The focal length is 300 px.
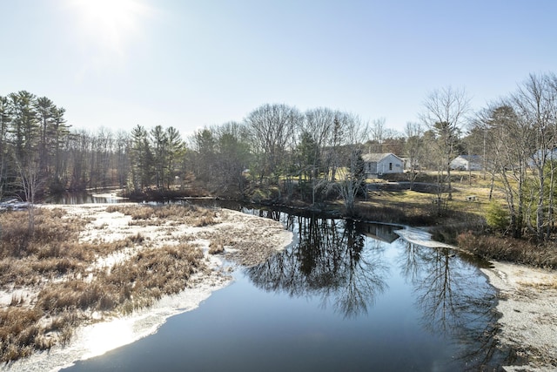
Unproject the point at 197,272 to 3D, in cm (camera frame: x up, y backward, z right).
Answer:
(-411, -1420, -384)

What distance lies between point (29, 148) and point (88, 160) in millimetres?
35337

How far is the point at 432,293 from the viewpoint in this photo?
43.0 ft

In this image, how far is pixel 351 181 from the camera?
29.9 meters

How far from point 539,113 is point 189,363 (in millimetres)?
19206

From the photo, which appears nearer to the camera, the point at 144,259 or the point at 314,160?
the point at 144,259

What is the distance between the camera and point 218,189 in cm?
5112

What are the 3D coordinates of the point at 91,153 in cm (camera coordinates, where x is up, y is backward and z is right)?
(792, -7312, -4590)

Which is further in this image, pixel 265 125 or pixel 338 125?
pixel 265 125

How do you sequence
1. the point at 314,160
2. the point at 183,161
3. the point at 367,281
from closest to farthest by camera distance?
the point at 367,281, the point at 314,160, the point at 183,161

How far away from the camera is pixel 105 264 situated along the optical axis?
560 inches

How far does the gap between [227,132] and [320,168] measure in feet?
88.6

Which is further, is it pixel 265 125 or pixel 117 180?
pixel 117 180

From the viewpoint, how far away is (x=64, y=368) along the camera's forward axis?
721cm

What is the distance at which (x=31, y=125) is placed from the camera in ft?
137

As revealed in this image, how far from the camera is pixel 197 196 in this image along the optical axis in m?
50.3

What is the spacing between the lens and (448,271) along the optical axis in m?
15.6

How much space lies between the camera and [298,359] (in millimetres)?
8016

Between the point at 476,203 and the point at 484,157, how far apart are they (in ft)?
32.8

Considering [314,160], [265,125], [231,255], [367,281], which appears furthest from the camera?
[265,125]

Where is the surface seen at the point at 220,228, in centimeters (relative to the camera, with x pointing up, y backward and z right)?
(-341, -2381, -463)

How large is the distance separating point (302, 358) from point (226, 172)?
44119 mm

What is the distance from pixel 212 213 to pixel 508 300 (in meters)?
24.8
